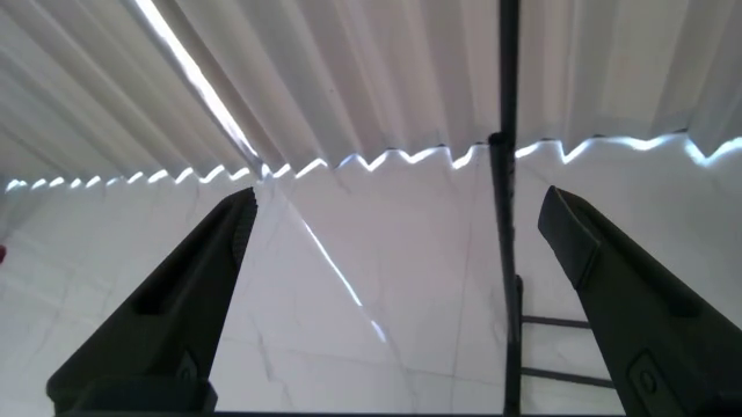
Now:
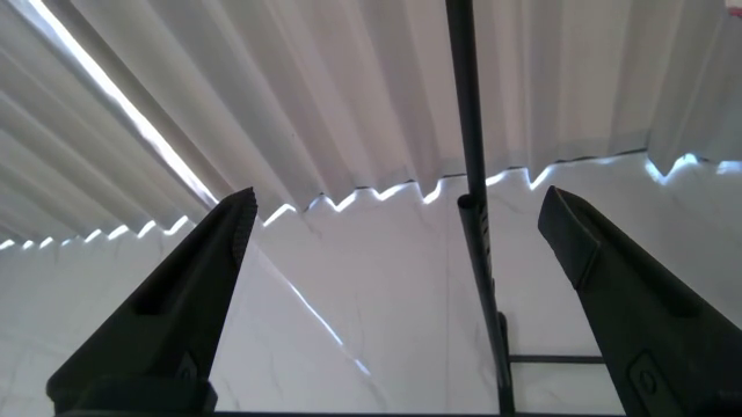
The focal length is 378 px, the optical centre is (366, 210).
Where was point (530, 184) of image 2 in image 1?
[563, 157]
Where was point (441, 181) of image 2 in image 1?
[473, 147]
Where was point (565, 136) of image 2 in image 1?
[605, 110]
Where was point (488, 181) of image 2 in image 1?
[520, 151]
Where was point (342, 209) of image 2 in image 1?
[373, 168]
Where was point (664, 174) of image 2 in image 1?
[707, 156]
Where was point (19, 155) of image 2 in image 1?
[75, 92]
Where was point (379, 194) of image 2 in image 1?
[410, 156]
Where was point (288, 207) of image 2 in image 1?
[320, 162]
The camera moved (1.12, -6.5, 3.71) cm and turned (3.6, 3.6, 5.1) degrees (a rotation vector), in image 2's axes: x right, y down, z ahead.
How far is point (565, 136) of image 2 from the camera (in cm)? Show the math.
Match in image 1: (605, 110)
Lens distortion: small
With the camera's turn undone = (605, 110) rotated by (-3.6, -3.6, -5.1) degrees = (561, 119)
Shift in y = 119 - 136 = -17 px
Pixels from centre = 119 - 210 = -91 px
Depth = (focal length · move down - pixels from centre · move ahead) / shift = (378 · (-6.5) - (-91) · 3.71) / (-17) = (-2457 - (-337.61)) / (-17) = -2119.39 / (-17) = 124.7 cm
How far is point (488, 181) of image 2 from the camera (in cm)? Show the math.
Match in image 1: (520, 151)
Lens distortion: small
With the camera's turn undone = (520, 151) rotated by (-3.6, -3.6, -5.1) degrees = (487, 164)
Shift in y = 164 - 181 = -17 px
Pixels from centre = 164 - 210 = -46 px
Depth = (focal length · move down - pixels from centre · move ahead) / shift = (378 · (-6.5) - (-46) · 3.71) / (-17) = (-2457 - (-170.66)) / (-17) = -2286.34 / (-17) = 134.5 cm
